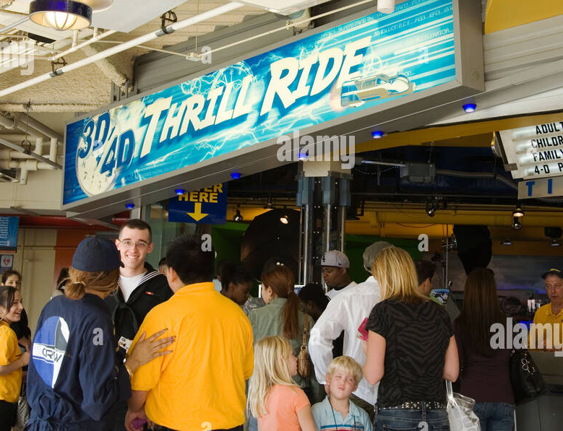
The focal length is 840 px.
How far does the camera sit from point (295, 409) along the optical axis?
3.88 metres

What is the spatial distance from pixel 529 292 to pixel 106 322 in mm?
14819

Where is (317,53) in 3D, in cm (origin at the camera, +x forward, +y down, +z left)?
(662, -129, -29)

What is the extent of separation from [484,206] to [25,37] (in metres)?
9.98

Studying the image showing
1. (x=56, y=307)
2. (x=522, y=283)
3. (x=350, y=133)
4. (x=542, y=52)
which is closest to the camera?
(x=56, y=307)

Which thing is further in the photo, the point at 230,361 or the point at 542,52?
the point at 542,52

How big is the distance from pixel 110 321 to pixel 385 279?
1371mm

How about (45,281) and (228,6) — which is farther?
(45,281)

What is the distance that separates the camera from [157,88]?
8382 millimetres

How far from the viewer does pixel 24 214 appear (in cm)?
1626

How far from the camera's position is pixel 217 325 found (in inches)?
139

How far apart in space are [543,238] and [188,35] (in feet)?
36.7

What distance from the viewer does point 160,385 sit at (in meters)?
3.51

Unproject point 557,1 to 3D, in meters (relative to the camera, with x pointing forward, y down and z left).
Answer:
(4.96, -1.29, -1.67)

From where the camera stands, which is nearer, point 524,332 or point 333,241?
point 524,332

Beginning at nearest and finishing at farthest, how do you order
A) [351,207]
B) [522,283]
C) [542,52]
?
[542,52], [351,207], [522,283]

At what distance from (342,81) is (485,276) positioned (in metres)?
2.13

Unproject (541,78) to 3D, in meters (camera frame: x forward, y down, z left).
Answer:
(5.26, -0.87, -1.66)

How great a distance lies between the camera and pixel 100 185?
9.10m

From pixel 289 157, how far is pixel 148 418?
3718 millimetres

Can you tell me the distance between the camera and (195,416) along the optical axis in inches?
135

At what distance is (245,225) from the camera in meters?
16.7

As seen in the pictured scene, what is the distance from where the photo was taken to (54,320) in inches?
132
